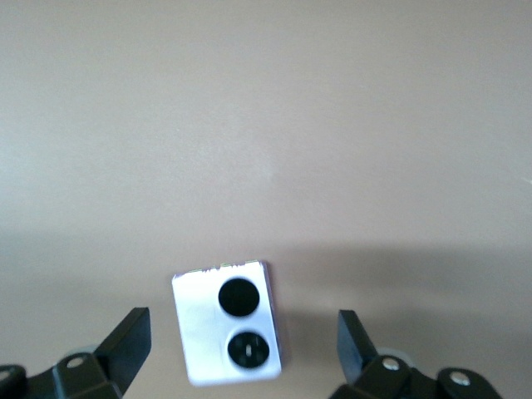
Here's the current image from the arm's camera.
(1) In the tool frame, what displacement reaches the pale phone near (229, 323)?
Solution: Left 17 mm, down 39 mm, forward 69 mm.
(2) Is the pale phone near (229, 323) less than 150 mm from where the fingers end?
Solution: Yes.
